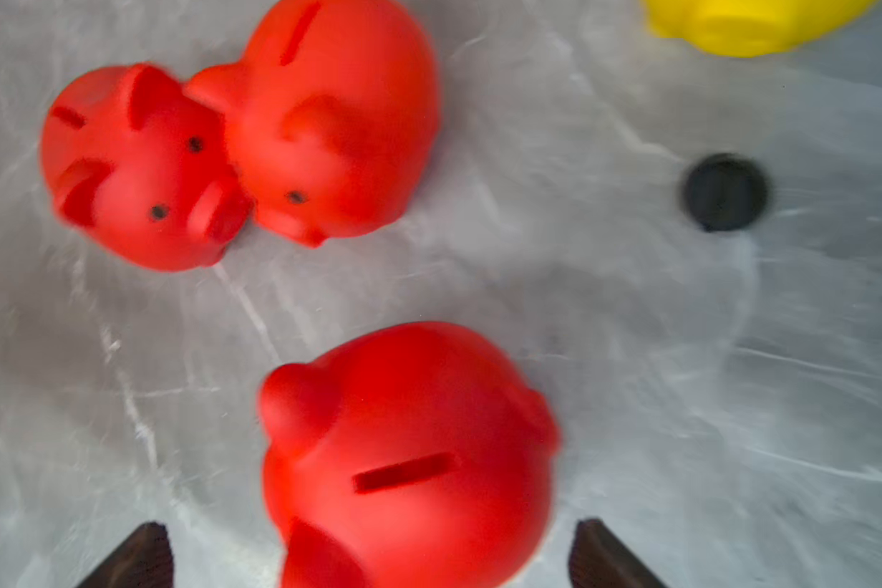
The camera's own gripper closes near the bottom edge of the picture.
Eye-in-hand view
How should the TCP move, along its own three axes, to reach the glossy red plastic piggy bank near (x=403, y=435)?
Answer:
right: 1.0cm, down: 2.6cm, forward: 5.6cm
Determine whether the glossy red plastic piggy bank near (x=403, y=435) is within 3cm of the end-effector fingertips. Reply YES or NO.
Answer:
NO
